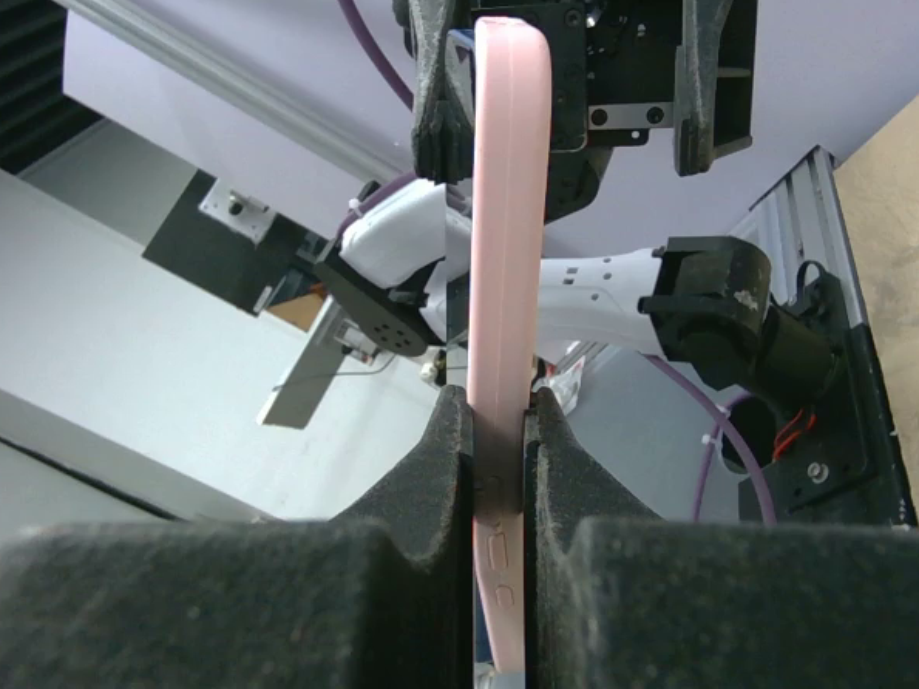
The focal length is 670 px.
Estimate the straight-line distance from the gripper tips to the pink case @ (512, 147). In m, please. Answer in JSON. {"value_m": 0.067}
